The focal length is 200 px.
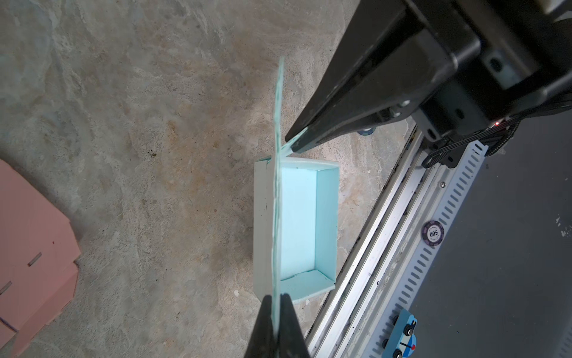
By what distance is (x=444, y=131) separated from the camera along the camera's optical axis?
0.12 metres

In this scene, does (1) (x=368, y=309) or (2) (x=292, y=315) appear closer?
(2) (x=292, y=315)

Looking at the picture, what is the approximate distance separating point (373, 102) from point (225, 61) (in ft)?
0.86

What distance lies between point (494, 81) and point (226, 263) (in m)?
0.30

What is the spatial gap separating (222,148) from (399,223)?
0.31 m

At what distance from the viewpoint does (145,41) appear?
269mm

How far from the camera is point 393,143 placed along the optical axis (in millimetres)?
332

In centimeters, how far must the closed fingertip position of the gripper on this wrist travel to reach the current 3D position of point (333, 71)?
11.1

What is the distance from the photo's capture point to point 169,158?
0.28 m

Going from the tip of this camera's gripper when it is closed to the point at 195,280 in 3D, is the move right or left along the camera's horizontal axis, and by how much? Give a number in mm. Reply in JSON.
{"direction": "left", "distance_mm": 114}

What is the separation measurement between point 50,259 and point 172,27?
32.4 cm

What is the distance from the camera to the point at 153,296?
0.905ft

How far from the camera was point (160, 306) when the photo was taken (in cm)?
27.7

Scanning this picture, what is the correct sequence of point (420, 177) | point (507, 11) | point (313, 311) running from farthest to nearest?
1. point (420, 177)
2. point (313, 311)
3. point (507, 11)

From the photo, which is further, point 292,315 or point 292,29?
point 292,29

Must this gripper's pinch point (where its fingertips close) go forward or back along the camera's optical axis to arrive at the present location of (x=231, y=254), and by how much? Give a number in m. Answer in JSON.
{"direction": "forward", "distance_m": 0.198}

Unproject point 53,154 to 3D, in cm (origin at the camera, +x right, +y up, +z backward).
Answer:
(-28.3, 4.4, -25.4)

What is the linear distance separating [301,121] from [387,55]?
0.05 metres

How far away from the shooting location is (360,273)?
12.71 inches

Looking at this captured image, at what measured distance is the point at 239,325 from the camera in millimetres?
295

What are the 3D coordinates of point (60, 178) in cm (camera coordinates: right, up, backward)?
(-27.6, 1.5, -25.6)

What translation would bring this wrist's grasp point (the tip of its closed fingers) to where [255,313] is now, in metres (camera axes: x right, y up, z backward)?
(-0.030, -0.121, -0.205)

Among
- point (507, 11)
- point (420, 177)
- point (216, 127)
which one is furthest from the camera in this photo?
point (420, 177)

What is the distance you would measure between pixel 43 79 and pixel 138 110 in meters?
0.11

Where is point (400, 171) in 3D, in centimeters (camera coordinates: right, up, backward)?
(20.6, 3.0, -33.1)

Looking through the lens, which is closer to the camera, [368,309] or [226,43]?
[226,43]

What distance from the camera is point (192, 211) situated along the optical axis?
282 millimetres
